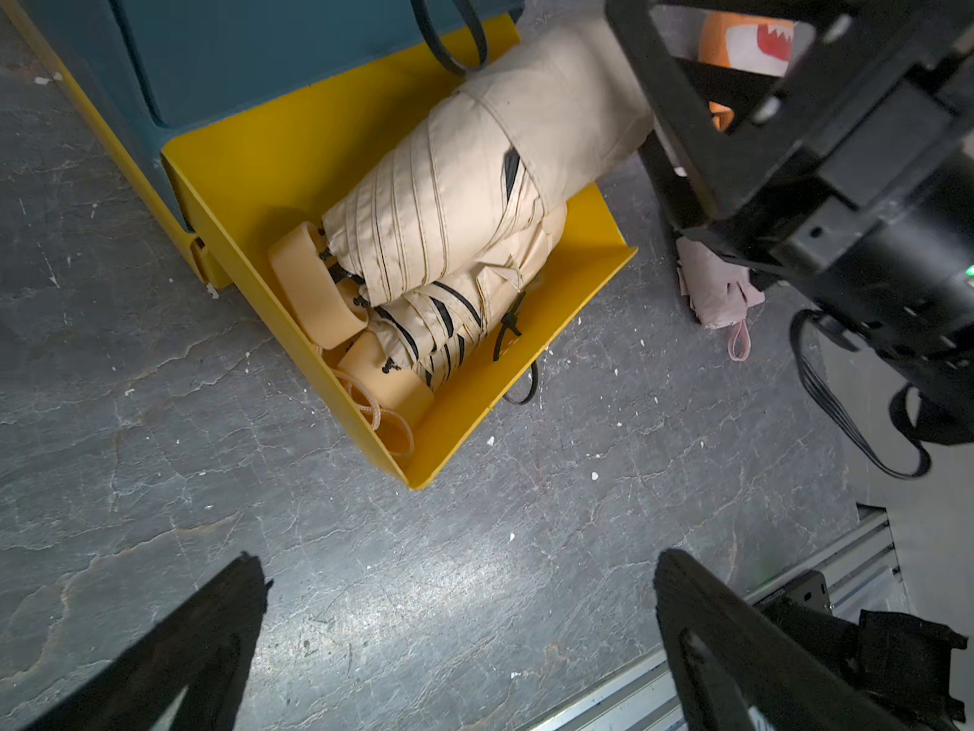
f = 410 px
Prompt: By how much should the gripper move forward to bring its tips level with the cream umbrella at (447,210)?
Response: Depth-wise, along the approach, the cream umbrella at (447,210) lies in front of the fingers by 111 mm.

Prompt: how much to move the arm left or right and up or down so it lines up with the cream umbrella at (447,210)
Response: Getting the TCP in line with the cream umbrella at (447,210) takes 5 mm to the left and 60 mm up.

